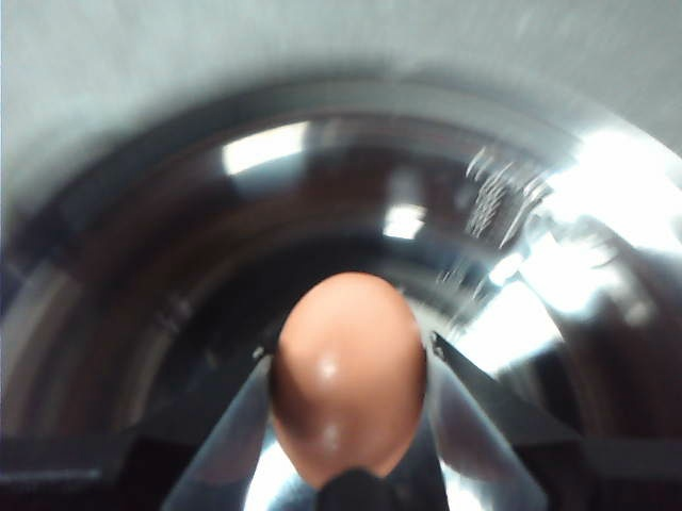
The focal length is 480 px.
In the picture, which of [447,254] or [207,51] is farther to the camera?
[207,51]

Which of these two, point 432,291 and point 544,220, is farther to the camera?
point 432,291

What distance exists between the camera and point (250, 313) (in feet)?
0.74

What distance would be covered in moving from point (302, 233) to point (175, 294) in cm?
6.2

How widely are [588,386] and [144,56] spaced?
1.185 ft

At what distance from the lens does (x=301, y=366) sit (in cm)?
11.1

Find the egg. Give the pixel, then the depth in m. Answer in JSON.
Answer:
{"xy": [348, 373], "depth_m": 0.107}

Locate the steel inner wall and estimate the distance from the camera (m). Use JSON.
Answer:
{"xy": [193, 267], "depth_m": 0.210}

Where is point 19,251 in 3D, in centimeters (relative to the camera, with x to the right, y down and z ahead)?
(-11.1, -0.1, 16.3)

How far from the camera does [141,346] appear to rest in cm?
19.3

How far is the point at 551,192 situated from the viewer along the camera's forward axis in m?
0.18

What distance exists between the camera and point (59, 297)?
6.60 inches

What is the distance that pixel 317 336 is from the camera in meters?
0.11

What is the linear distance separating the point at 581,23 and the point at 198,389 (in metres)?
0.37

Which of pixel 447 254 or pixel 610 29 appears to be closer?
pixel 447 254

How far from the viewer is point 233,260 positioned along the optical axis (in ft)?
0.72

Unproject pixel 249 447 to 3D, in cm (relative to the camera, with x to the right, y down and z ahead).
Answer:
(-2.2, 4.3, 10.6)

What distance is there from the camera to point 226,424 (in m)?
0.09

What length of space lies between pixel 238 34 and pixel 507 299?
28.9cm
